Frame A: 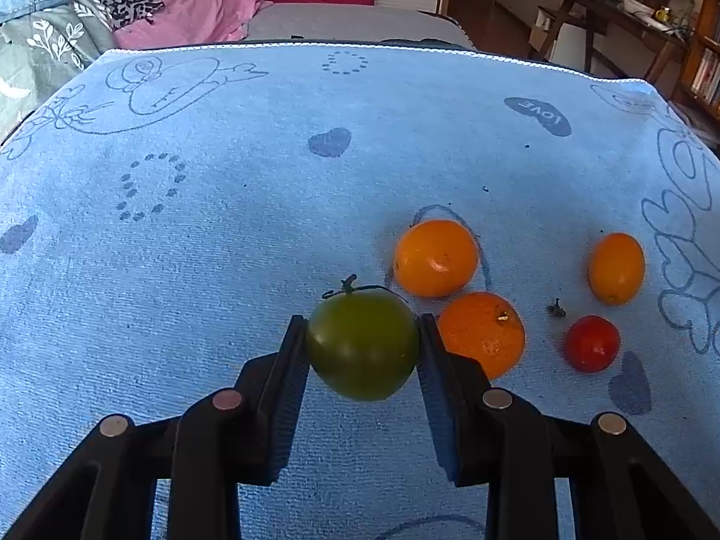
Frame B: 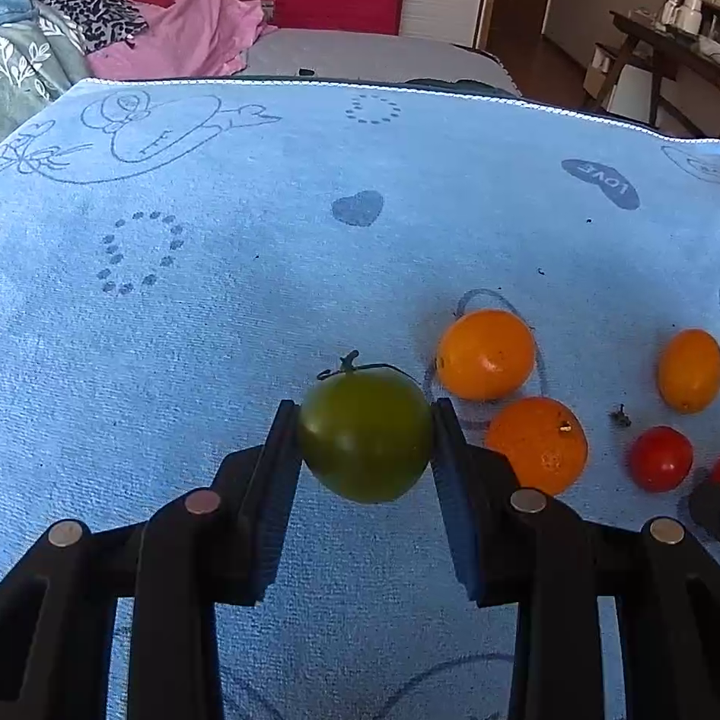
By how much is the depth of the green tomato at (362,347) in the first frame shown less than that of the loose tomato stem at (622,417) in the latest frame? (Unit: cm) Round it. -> 9
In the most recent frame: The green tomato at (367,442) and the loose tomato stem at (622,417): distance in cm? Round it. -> 15
